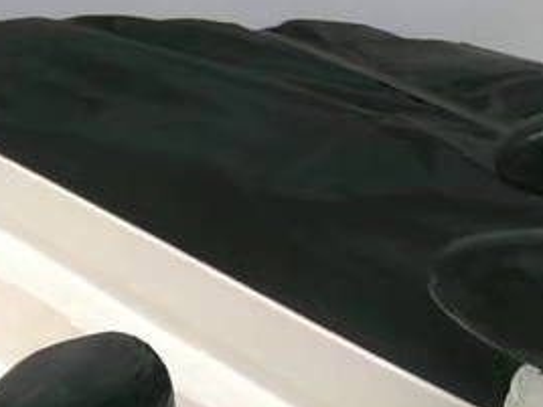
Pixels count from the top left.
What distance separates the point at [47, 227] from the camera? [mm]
roughly 297 mm

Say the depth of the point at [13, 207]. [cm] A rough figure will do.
roughly 31 cm

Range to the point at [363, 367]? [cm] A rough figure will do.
roughly 23 cm

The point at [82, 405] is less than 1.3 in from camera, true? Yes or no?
no

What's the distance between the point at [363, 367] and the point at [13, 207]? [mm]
roughly 149 mm

